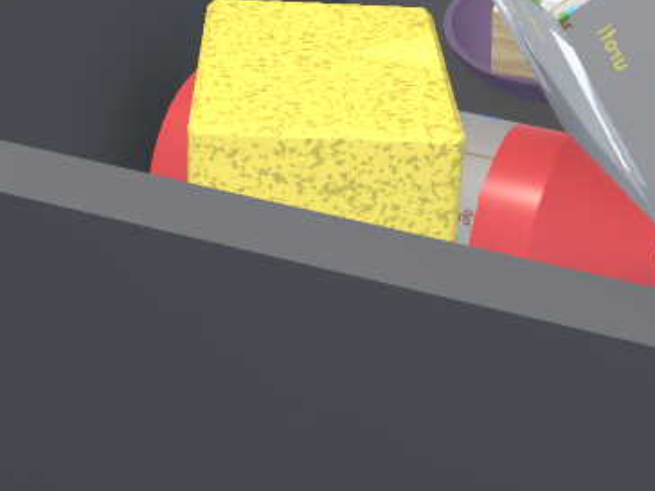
<question>For this photo, is pixel <441, 103> or pixel <346, 373> closer to the camera?</question>
<answer>pixel <346, 373></answer>
<question>How far does the camera sit from the sponge at <328, 112>? Use m.</question>
<answer>0.337</answer>
<question>Please estimate how far the sponge at <328, 112> lies from the box at <619, 54>. Use m.</question>
<answer>0.068</answer>
<question>Is it pixel <609, 200> or the box at <619, 54> that's closer to the camera?</question>
<answer>box at <619, 54></answer>
<question>In terms of depth, which comes first from the camera: pixel <175, 175> or pixel <490, 294>?</question>
<answer>pixel <490, 294></answer>
